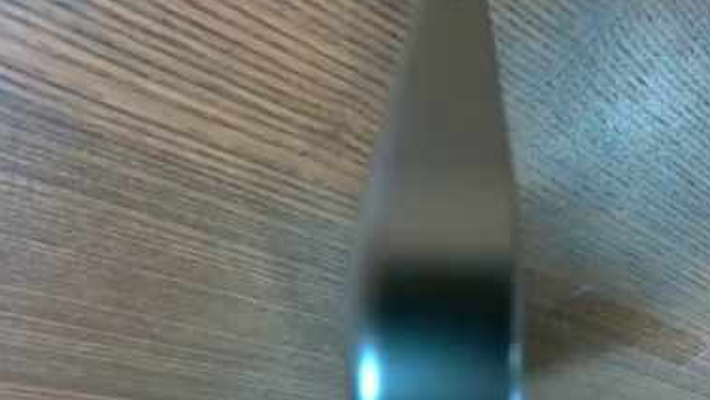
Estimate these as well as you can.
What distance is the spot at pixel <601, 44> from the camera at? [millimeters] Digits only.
137

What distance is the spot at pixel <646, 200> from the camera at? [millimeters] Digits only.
172

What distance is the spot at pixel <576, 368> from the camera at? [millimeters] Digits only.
222

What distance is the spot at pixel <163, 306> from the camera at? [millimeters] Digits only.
165

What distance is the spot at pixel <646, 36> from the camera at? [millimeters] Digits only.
137

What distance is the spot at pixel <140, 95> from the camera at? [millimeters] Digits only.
129

